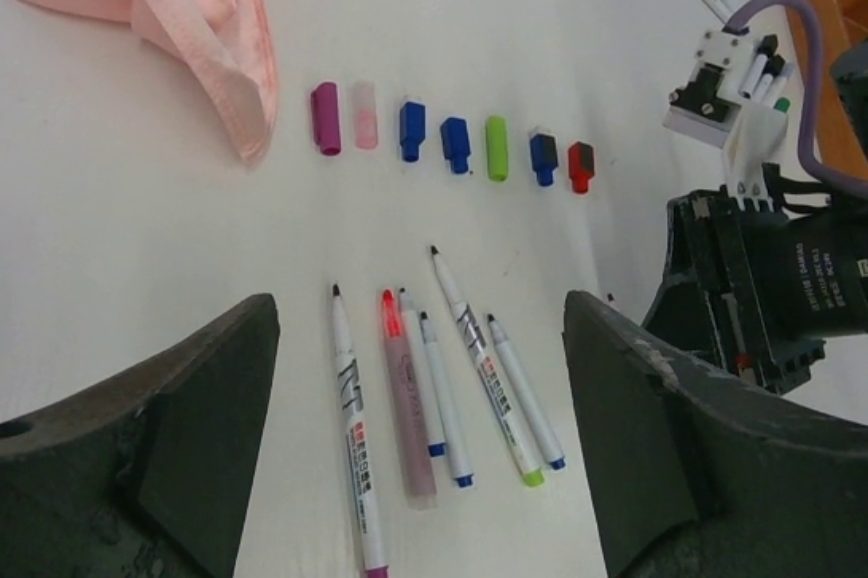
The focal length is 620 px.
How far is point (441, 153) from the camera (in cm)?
37.4
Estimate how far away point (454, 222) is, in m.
0.359
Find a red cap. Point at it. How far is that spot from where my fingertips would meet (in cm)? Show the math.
Where the fingertips would meet: pixel (418, 307), depth ≈ 14.9 cm
Red cap: pixel (580, 155), depth ≈ 40.8 cm
Ahead = object depth - fingertip depth = 40.8 - 14.9 = 25.9 cm
Right of the fingertips ≈ 10.2 cm
Down from the fingertips ≈ -6.6 cm
Total distance = √(ahead² + right² + down²) = √(25.9² + 10.2² + (-6.6)²) = 28.6 cm
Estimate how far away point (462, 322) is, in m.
0.329
